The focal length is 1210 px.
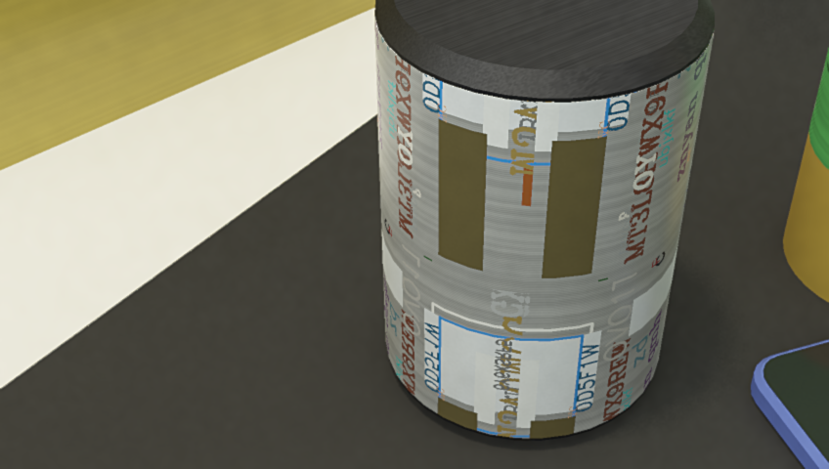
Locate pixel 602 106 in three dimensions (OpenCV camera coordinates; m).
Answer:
(0.037, -0.025, 0.240)

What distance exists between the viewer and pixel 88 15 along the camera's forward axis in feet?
1.285

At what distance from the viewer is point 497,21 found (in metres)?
0.253

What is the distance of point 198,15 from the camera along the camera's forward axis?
1.383ft

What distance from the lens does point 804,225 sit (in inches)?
13.63

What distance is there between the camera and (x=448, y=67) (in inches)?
9.60

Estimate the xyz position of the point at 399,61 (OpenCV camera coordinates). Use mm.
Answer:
(-3, -36, 253)

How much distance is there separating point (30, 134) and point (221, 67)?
0.245ft

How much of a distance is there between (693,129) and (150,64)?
21.7cm

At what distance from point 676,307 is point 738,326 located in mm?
18

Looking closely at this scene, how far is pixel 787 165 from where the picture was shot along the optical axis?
0.397 meters

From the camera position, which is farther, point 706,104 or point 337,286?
point 706,104

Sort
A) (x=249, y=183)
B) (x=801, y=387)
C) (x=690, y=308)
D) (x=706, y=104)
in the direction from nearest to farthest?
(x=801, y=387) → (x=690, y=308) → (x=249, y=183) → (x=706, y=104)

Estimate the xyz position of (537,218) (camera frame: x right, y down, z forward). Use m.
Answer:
(0.026, -0.003, 0.257)

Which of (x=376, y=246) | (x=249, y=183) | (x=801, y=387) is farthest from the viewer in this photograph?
(x=249, y=183)

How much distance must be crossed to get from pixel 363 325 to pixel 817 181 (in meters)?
0.132

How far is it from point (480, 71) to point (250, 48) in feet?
0.720

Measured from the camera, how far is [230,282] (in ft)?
1.167

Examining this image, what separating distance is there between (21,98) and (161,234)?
0.068m

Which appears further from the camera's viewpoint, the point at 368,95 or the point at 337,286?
the point at 368,95

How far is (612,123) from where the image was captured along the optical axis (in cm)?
24.4

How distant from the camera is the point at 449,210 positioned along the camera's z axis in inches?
10.40

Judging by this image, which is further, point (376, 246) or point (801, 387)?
point (376, 246)
